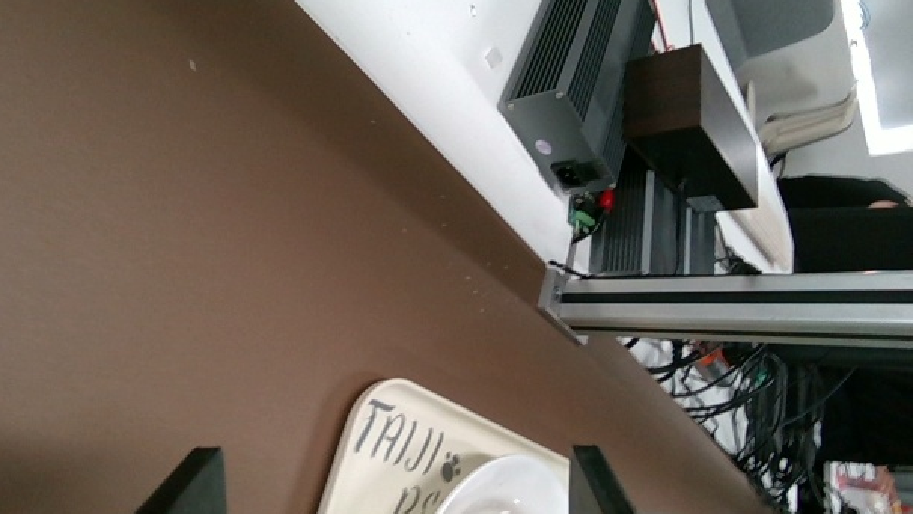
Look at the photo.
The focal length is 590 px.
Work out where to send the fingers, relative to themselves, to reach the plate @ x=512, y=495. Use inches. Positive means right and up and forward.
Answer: [+2.6, -5.7, +9.6]
